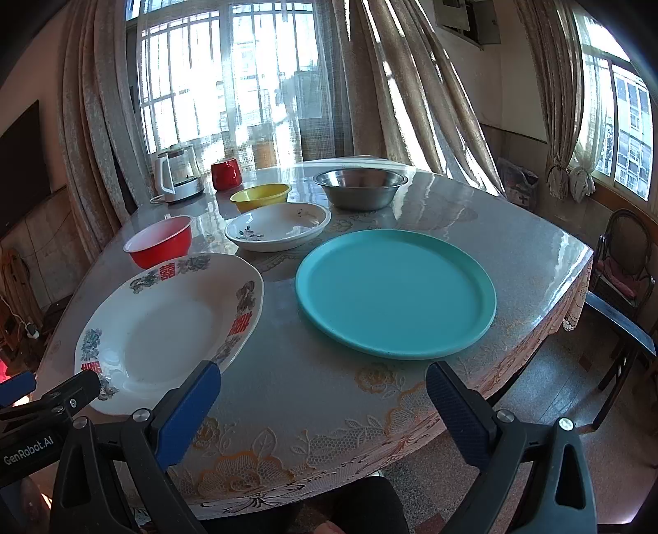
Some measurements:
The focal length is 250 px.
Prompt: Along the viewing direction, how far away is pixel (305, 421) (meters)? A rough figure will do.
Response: 0.15 meters

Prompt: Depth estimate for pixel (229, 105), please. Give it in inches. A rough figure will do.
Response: 36 inches

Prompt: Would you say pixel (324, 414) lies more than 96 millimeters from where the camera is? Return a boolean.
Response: True

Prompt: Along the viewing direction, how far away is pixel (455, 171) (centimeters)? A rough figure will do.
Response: 113 centimeters

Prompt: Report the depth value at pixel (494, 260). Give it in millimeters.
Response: 280 millimeters

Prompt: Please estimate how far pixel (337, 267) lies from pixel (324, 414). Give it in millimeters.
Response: 165 millimeters

